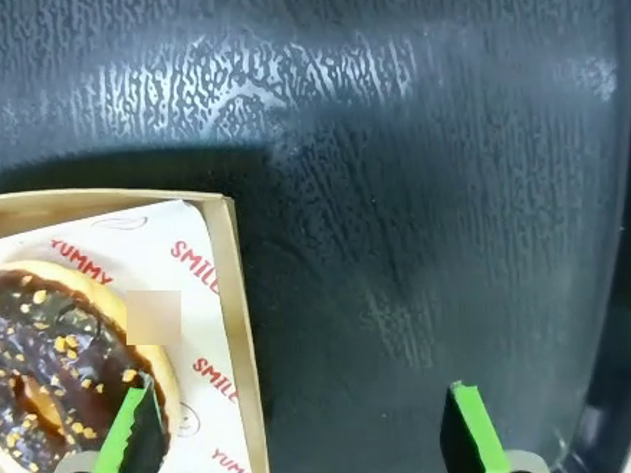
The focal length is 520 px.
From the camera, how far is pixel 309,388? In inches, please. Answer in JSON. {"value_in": 7.8}
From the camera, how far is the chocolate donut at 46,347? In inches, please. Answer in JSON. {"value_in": 5.3}
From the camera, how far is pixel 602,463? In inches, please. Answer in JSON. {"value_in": 8.1}
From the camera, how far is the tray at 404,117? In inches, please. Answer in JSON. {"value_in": 6.4}
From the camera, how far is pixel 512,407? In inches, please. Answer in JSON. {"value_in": 8.2}
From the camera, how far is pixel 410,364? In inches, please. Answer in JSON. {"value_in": 7.7}
